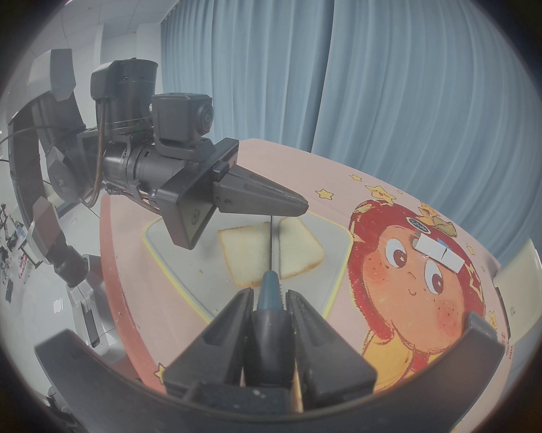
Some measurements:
<question>Compare the depth of the point at (202, 320) and the pale yellow-edged cutting mat at (187, 253); which is closer to the camera?</question>
<answer>the point at (202, 320)</answer>
<question>What depth would a depth sensor at the camera report for the point at (229, 91)? Roughly is fine.</question>
<answer>approximately 108 cm</answer>
<question>distance from camera to the bread at (247, 257)? Roughly is fine.</question>
<answer>approximately 15 cm</answer>
<question>How much distance separates the camera from the knife at (271, 285)? Roughly is fine.</question>
<answer>approximately 8 cm</answer>
